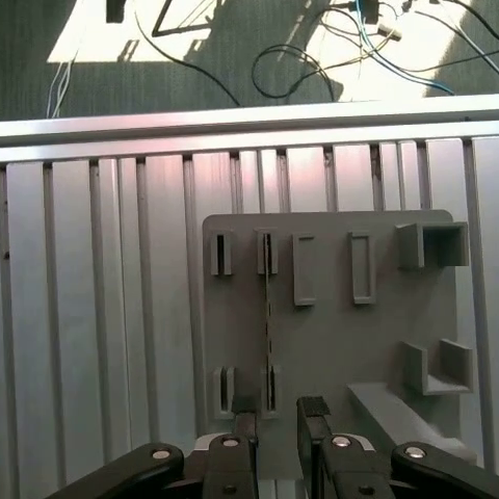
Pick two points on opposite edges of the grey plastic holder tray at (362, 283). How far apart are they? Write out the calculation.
Real span ≈ 19.8 cm
Edges: (203, 348), (453, 342)
Apparent span = √((453 - 203)² + (348 - 342)²) = 250 px
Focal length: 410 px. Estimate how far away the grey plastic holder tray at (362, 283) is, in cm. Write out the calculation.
Distance from the camera = focal length · real span / apparent span = 410 · 19.8 / 250 = 32.5 cm
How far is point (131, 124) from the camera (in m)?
0.347
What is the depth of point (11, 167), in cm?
34.8
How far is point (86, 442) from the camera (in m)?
0.340
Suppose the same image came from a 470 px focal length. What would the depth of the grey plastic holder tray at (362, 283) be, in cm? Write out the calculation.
Distance from the camera = focal length · real span / apparent span = 470 · 19.8 / 250 = 37.2 cm
